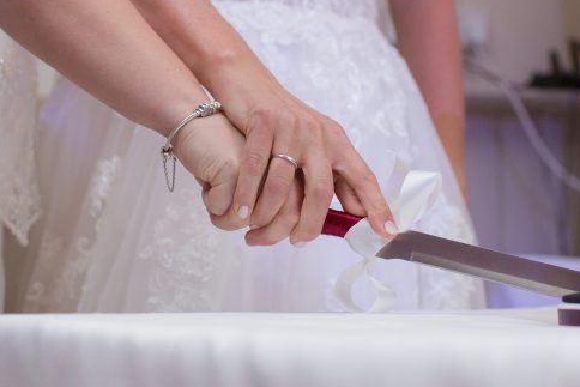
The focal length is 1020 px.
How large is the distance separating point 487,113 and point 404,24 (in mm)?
1319

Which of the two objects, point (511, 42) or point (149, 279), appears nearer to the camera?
point (149, 279)

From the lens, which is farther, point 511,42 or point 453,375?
point 511,42

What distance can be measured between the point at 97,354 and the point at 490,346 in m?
0.19

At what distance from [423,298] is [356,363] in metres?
0.74

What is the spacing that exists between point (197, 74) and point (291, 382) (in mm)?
587

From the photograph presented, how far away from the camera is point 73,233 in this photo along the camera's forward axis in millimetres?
1229

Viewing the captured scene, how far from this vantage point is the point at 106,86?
2.87 feet

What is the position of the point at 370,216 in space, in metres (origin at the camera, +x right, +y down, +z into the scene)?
(0.06, 0.02, 0.82)

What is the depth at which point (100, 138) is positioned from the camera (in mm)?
1267

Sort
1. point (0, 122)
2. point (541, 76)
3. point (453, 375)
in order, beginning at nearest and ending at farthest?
point (453, 375) → point (0, 122) → point (541, 76)

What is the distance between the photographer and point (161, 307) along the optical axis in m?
1.06

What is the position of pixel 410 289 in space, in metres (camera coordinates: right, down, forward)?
(0.13, 0.10, 1.12)

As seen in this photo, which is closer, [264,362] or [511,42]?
[264,362]

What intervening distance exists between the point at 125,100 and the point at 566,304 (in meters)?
0.41

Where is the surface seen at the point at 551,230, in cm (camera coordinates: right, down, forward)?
(74, 10, 288)

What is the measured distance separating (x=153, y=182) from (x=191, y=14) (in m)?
0.21

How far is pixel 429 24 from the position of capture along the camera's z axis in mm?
1560

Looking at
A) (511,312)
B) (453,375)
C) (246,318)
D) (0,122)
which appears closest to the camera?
(453,375)

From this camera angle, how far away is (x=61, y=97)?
140 centimetres

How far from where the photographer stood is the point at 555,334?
16.7 inches

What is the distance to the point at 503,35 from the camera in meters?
2.91

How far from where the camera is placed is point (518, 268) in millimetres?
760
